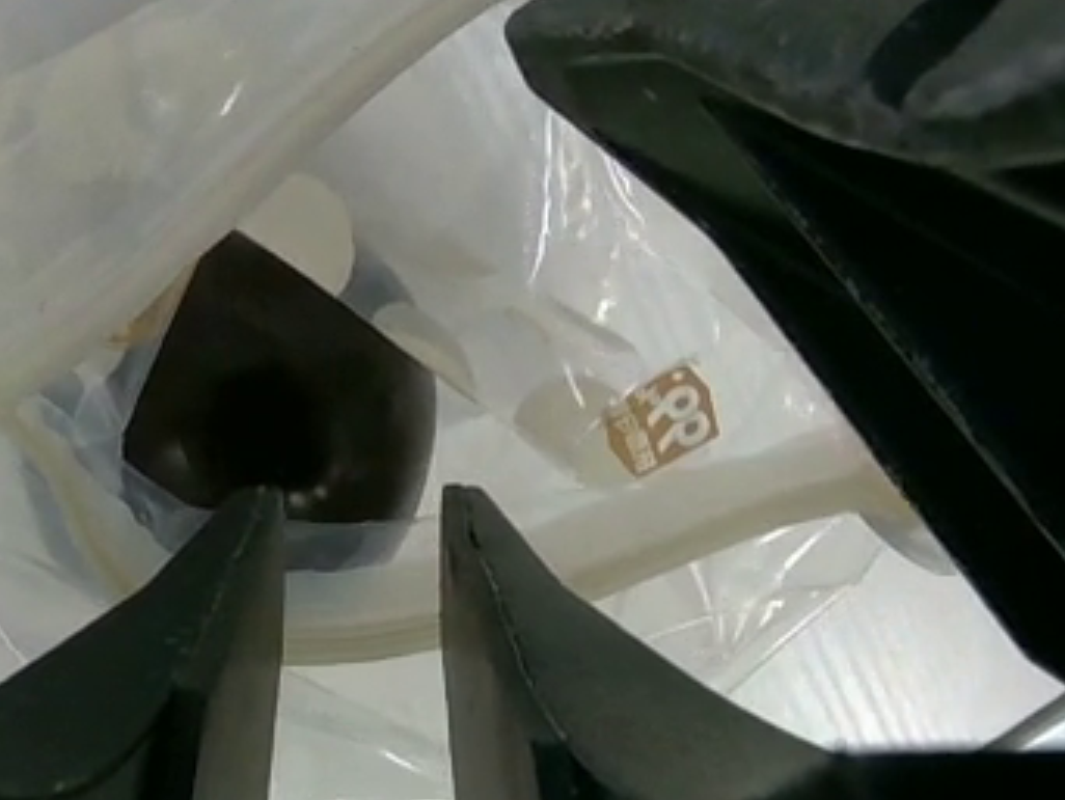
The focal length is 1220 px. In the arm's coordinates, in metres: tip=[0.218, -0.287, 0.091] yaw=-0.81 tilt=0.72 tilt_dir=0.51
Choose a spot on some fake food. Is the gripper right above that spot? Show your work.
Fake food: at (275, 400)
Spot straight below the gripper: (334, 470)
Offset right in the picture: about -0.008 m
Offset up in the picture: about 0.009 m
Picture right, in the arm's axes = (cos(yaw), sin(yaw)) = (cos(-0.81), sin(-0.81)) = (0.689, -0.724)
Picture up, in the arm's axes = (-sin(yaw), cos(yaw)) = (0.724, 0.689)
Move = offset right * picture right + offset up * picture up = -0.008 * (0.689, -0.724) + 0.009 * (0.724, 0.689) = (0.001, 0.012) m
Goal = tip + move = (0.218, -0.287) + (0.001, 0.012) = (0.219, -0.275) m
Distance to move = sqrt(0.001^2 + 0.012^2) = 0.012 m
Lined up (within 0.02 m)? 0.012 < 0.02, so yes
